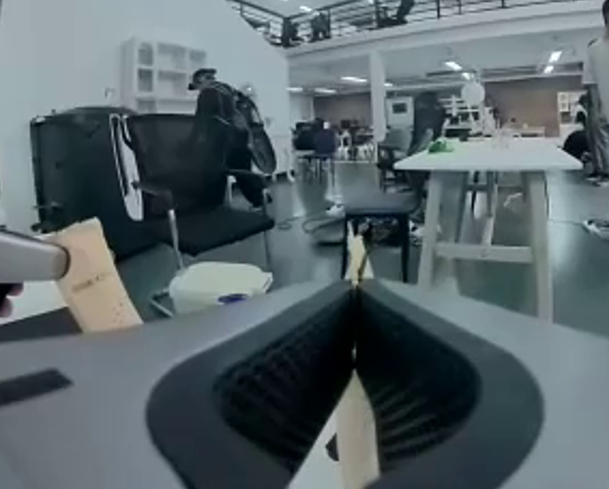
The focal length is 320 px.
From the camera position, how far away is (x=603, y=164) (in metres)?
2.752

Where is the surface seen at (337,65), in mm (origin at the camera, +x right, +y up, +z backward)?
(597, 3596, -5868)

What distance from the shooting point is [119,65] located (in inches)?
105.90

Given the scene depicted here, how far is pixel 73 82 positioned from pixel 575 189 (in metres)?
5.065

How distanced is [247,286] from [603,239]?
2.249m

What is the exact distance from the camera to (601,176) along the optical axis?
2858mm

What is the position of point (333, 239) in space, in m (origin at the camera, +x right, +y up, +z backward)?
(0.204, 0.034, -2.381)

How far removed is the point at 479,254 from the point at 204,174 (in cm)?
140.0

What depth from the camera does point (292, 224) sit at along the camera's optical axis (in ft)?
9.661

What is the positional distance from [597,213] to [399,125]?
248.5 cm

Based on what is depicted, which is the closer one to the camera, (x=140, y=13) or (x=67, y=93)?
(x=67, y=93)

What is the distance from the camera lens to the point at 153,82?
308.1cm

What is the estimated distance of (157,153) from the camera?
155.4cm

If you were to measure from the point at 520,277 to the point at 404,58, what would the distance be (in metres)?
5.280

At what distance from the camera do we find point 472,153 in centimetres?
107.6

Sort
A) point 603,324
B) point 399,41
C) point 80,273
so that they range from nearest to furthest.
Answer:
point 80,273
point 603,324
point 399,41

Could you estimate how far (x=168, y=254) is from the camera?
2.409 meters

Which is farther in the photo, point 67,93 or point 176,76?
point 176,76

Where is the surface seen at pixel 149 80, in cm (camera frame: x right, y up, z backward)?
(-172.2, 159.8, -304.5)

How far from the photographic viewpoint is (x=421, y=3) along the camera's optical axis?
4.548 metres

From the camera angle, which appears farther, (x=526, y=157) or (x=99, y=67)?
(x=99, y=67)

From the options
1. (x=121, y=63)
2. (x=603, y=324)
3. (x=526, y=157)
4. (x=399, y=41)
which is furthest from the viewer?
(x=399, y=41)

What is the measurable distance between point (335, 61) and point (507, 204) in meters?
4.726
